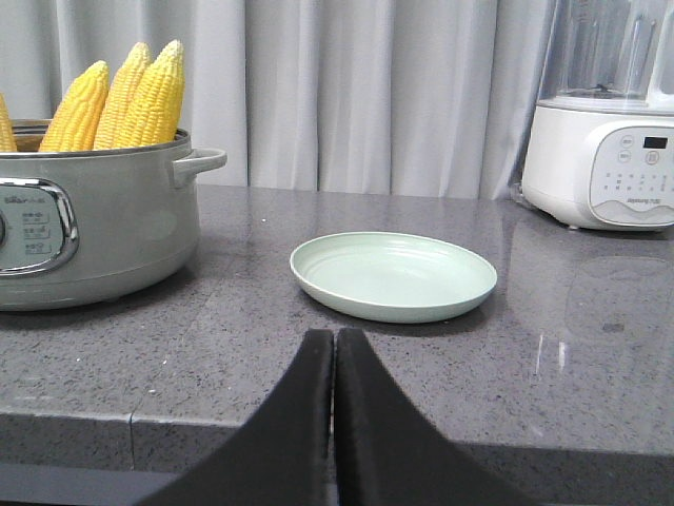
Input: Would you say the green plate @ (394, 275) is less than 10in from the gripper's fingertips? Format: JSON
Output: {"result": false}
